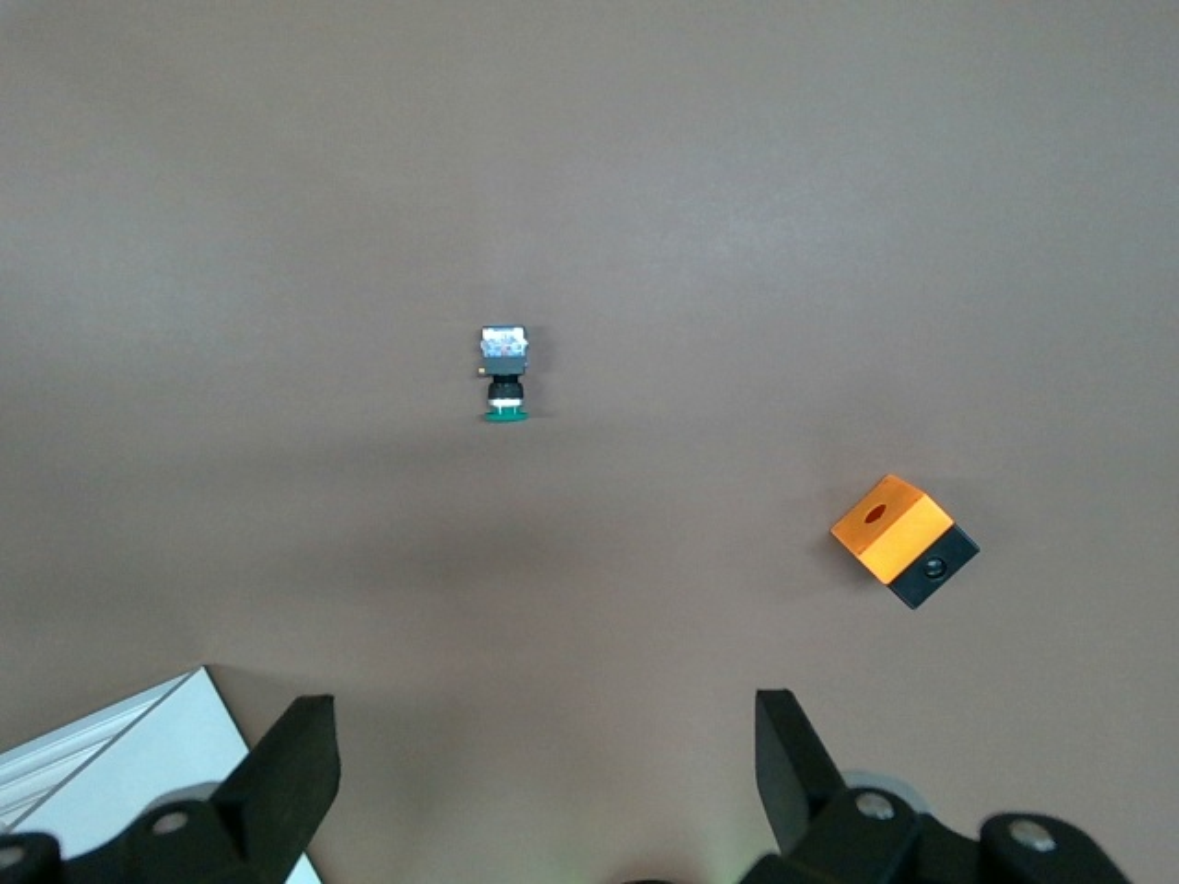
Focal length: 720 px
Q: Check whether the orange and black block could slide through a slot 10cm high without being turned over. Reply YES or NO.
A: YES
